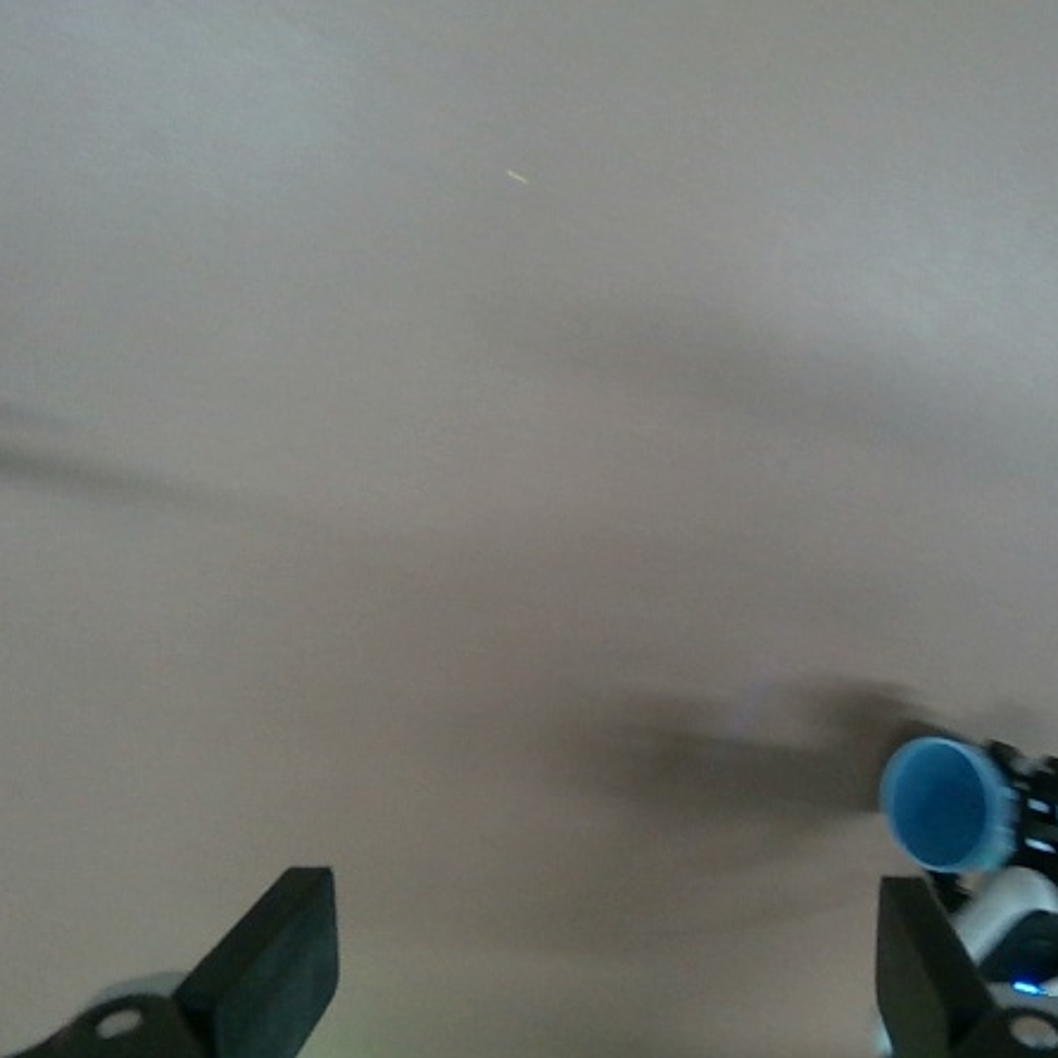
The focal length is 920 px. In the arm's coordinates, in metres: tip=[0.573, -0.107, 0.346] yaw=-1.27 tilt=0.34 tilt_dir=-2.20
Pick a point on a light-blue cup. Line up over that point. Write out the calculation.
Light-blue cup: pixel (947, 800)
Going straight down, the gripper lands at: (506, 469)
Gap right in the picture: about 0.235 m
Gap up in the picture: about -0.194 m
Picture right, in the arm's axes = (cos(yaw), sin(yaw)) = (cos(-1.27), sin(-1.27)) = (0.296, -0.955)
Picture up, in the arm's axes = (-sin(yaw), cos(yaw)) = (0.955, 0.296)
Move = gap right * picture right + gap up * picture up = 0.235 * (0.296, -0.955) + (-0.194) * (0.955, 0.296) = (-0.116, -0.282) m
Goal = tip + move = (0.573, -0.107) + (-0.116, -0.282) = (0.457, -0.389) m
Distance to move = sqrt((-0.116)^2 + (-0.282)^2) = 0.305 m
Already lined up (within 0.02 m)? 0.305 >= 0.02, so no
